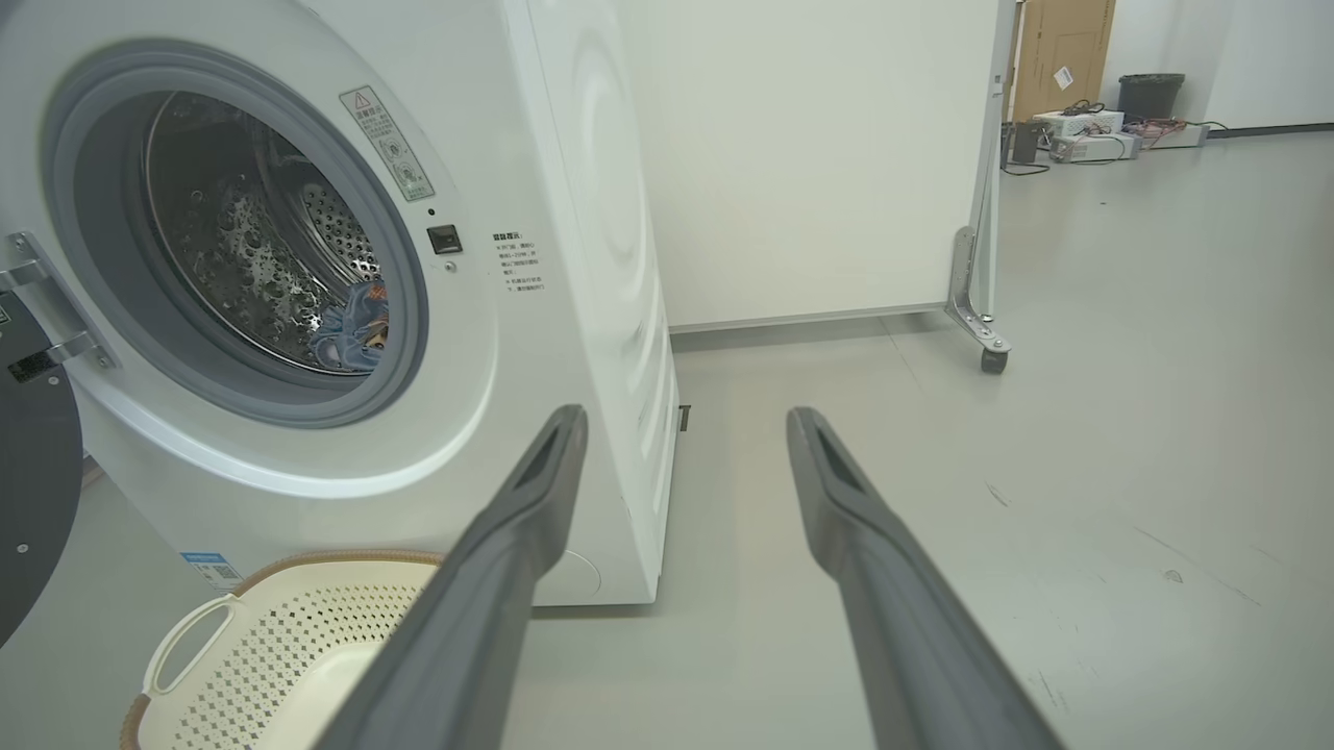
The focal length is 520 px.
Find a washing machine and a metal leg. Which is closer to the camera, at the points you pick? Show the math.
Washing machine: pixel (330, 267), depth ~ 64.5 cm
Metal leg: pixel (965, 238), depth ~ 91.1 cm
Compare the depths: 64.5 < 91.1
Answer: washing machine
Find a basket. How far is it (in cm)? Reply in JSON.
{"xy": [256, 694], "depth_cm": 51.2}
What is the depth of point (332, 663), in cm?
57.3
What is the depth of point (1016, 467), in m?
0.702
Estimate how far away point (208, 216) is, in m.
0.531
